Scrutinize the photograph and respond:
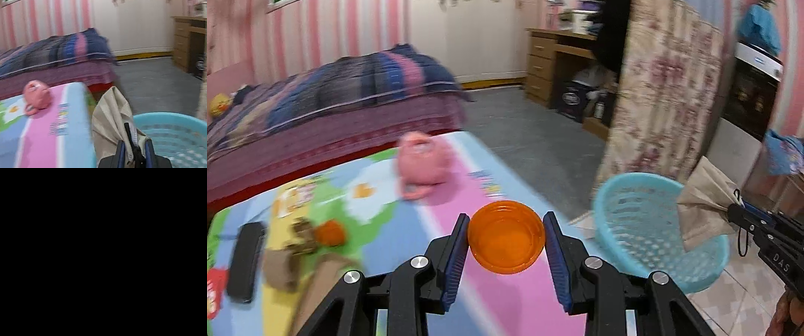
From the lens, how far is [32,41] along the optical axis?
2.946 metres

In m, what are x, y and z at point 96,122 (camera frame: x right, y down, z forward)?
(-0.007, 0.035, 0.141)

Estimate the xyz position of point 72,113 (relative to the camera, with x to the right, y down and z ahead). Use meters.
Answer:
(-0.082, 0.074, 0.407)

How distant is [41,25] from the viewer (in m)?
2.857

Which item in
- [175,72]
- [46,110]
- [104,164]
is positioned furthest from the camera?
[175,72]

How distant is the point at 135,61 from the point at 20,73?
1886 mm

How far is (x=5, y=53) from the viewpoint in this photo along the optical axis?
8.004ft

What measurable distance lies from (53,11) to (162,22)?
2042 mm

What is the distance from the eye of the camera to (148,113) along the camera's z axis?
1.080 feet

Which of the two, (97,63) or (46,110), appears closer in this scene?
(46,110)

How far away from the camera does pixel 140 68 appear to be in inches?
86.92

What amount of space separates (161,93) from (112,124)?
144.2cm

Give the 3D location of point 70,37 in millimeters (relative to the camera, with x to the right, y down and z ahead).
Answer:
(-407, -555, 1843)

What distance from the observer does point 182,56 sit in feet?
6.225

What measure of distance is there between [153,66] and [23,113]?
2.048 meters

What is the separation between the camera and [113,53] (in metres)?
2.589

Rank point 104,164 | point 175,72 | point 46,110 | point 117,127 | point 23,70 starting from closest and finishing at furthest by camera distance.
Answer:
point 104,164 → point 117,127 → point 46,110 → point 23,70 → point 175,72

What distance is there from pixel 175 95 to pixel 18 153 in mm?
1393

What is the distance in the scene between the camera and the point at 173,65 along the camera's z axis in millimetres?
2188

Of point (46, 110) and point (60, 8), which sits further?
point (60, 8)

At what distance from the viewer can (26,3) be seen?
263.0 cm

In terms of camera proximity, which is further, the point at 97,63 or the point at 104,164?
the point at 97,63

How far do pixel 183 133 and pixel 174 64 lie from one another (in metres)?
2.081
